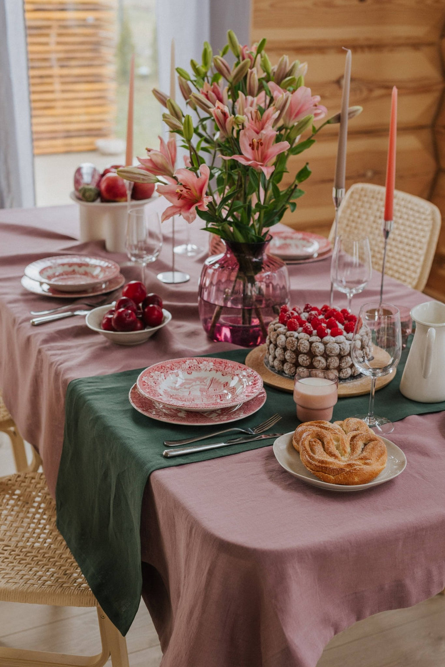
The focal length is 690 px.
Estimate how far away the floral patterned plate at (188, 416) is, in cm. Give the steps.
Edge pixels: (128, 399), (265, 402)
True size ≈ 20.8 cm
Apparent size = √((265 − 128)² + (402 − 399)²) = 137 px
Depth = focal length × true size ÷ apparent size = 690 × 20.8 ÷ 137 = 104.8 cm
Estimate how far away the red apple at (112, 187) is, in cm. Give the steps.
Edge pixels: (112, 172), (112, 202)
True size ≈ 7.8 cm
Apparent size = 202 − 172 = 30 px
Depth = focal length × true size ÷ apparent size = 690 × 7.8 ÷ 30 = 179.4 cm
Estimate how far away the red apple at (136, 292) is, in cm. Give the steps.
Edge pixels: (125, 285), (146, 297)
True size ≈ 4.8 cm
Apparent size = √((146 − 125)² + (297 − 285)²) = 24 px
Depth = focal length × true size ÷ apparent size = 690 × 4.8 ÷ 24 = 138.0 cm
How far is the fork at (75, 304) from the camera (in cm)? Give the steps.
Edge pixels: (29, 314), (116, 296)
True size ≈ 19.3 cm
Apparent size = √((116 − 29)² + (314 − 296)²) = 89 px
Depth = focal length × true size ÷ apparent size = 690 × 19.3 ÷ 89 = 149.6 cm
